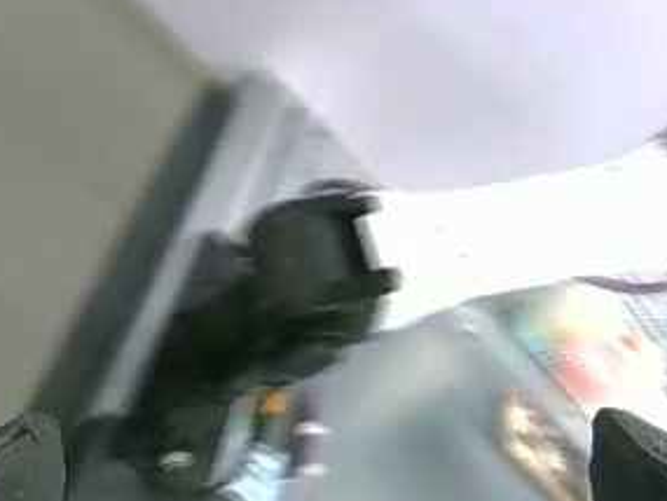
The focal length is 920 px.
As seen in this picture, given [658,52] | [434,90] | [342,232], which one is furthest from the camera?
[434,90]

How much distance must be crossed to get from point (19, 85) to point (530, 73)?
410 mm

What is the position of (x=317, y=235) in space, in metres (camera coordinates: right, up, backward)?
(-0.009, 0.008, -0.488)

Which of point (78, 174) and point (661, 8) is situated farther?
point (661, 8)

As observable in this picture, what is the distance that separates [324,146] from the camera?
818 mm

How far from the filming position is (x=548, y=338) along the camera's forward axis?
0.939 metres

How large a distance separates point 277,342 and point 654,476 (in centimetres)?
37.6

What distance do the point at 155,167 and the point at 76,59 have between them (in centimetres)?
8.9

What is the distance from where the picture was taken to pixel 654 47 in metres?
0.739

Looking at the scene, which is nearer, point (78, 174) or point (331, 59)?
point (78, 174)

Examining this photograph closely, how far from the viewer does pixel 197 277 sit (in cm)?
60.1

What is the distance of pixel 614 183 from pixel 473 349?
0.368 metres

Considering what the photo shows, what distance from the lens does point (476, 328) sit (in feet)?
2.878

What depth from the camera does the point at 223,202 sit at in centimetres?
67.3

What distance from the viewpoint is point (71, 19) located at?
0.639 m

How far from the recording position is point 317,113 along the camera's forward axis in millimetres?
823

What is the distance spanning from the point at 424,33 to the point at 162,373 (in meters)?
0.376

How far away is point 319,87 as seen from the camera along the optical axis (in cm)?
80.6

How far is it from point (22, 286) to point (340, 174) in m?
0.374

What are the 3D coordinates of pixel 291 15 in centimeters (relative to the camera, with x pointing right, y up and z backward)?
(-3.5, 19.2, -76.5)

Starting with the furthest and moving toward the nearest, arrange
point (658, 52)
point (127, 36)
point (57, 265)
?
point (658, 52)
point (127, 36)
point (57, 265)

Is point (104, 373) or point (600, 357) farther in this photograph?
point (600, 357)

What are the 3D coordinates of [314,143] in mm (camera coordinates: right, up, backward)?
(-17, 92, -810)
